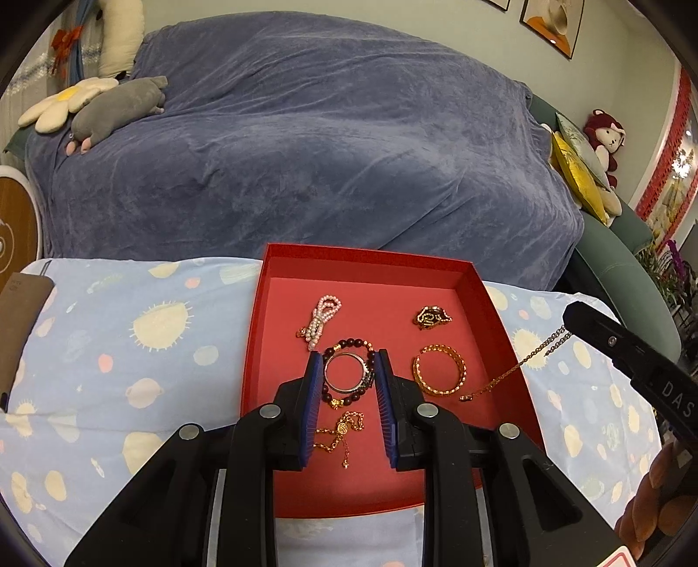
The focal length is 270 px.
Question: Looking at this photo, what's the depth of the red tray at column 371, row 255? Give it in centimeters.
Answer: 28.7

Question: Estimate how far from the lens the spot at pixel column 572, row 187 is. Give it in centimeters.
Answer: 89.1

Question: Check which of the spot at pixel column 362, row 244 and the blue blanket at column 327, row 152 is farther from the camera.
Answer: spot at pixel column 362, row 244

